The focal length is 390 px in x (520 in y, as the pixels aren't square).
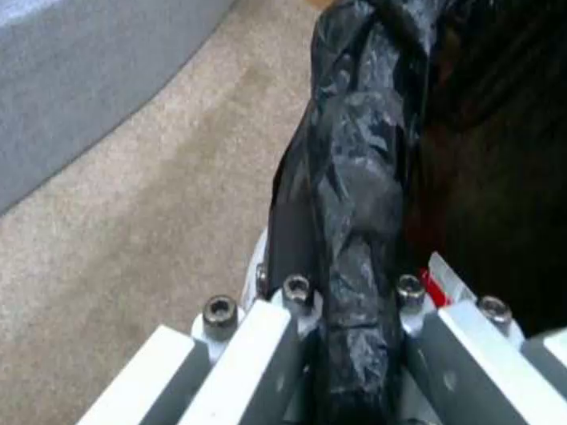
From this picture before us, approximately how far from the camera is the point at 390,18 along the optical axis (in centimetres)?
12.7

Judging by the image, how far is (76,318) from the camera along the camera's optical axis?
0.420 m

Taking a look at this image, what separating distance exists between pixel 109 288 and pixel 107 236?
5.3 centimetres

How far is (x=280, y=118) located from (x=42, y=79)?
325 millimetres

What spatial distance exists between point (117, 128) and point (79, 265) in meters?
0.163

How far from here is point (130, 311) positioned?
0.435 metres

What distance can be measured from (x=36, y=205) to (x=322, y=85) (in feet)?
1.508

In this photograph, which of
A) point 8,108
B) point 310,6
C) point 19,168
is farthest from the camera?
point 310,6

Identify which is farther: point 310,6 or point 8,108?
point 310,6

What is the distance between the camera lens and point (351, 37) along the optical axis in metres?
0.127

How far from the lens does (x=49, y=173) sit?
0.478 meters

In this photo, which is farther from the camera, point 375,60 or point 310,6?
point 310,6

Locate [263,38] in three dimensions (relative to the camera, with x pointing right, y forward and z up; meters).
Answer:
(-0.036, 0.700, 0.238)

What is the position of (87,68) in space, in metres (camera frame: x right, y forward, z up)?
(-0.226, 0.451, 0.126)

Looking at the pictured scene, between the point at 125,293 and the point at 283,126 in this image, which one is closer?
the point at 125,293

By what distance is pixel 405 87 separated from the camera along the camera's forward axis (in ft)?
0.405

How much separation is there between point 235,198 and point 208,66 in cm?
20.4

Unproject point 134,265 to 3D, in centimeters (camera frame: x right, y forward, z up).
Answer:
(-17.3, 46.0, -4.6)

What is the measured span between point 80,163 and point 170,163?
11.2 centimetres

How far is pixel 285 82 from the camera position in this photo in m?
0.659

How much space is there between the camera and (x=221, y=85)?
2.046 feet

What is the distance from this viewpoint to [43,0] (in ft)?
1.227

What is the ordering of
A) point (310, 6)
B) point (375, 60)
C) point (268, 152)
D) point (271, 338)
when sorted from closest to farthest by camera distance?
point (271, 338) → point (375, 60) → point (268, 152) → point (310, 6)
